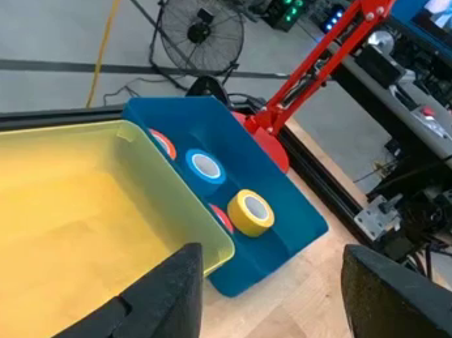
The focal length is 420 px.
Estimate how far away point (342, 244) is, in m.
0.689
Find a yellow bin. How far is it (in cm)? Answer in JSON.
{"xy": [11, 223], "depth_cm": 36.4}
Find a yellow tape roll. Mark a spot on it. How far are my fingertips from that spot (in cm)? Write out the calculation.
Where the fingertips would meet: pixel (269, 257), depth: about 11.0 cm
Yellow tape roll: pixel (248, 209), depth: about 54.5 cm
Ahead = object depth - fingertip depth = 54.5 - 11.0 = 43.5 cm
Right of the fingertips: about 1.3 cm
Down from the fingertips: about 1.5 cm
Distance = sqrt(ahead^2 + right^2 + down^2) = sqrt(43.5^2 + 1.3^2 + 1.5^2) = 43.5 cm
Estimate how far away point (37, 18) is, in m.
2.266
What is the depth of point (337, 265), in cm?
63.7
